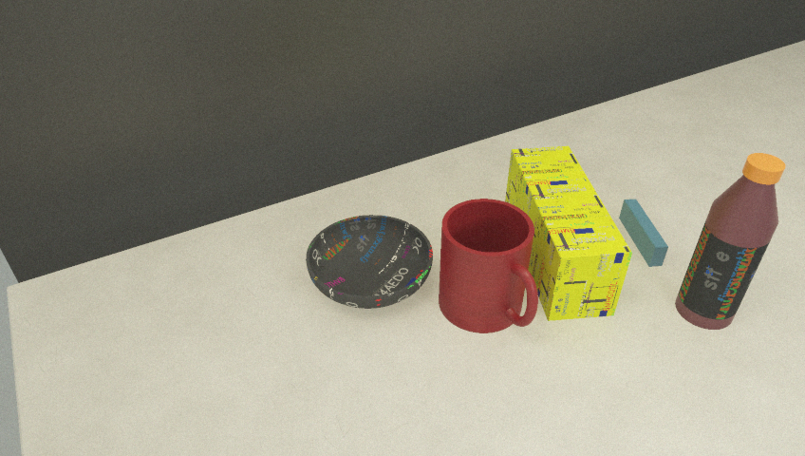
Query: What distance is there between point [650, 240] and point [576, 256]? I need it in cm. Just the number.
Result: 15.5
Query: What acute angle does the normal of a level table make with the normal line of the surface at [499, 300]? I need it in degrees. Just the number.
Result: 90
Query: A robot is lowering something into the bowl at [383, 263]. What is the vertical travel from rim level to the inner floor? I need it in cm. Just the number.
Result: 3.7
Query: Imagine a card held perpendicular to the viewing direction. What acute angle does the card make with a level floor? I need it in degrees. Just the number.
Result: 51
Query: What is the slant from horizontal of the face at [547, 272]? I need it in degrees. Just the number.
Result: 90
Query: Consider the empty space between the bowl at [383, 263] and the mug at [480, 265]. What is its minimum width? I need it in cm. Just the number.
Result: 1.0
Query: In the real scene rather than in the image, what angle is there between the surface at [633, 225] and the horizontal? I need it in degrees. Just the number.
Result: 89
